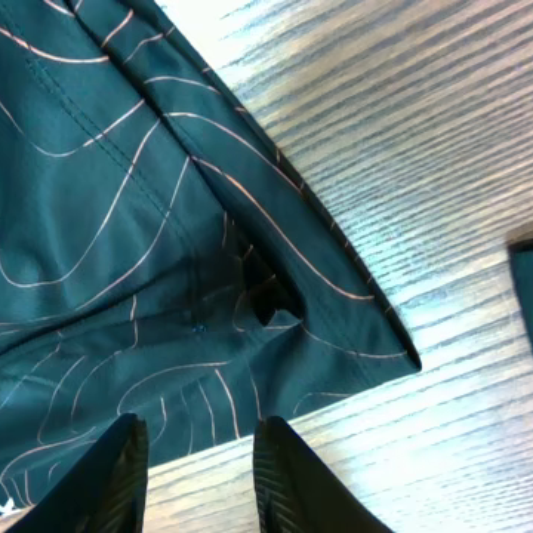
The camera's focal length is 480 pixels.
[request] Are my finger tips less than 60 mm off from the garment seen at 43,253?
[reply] no
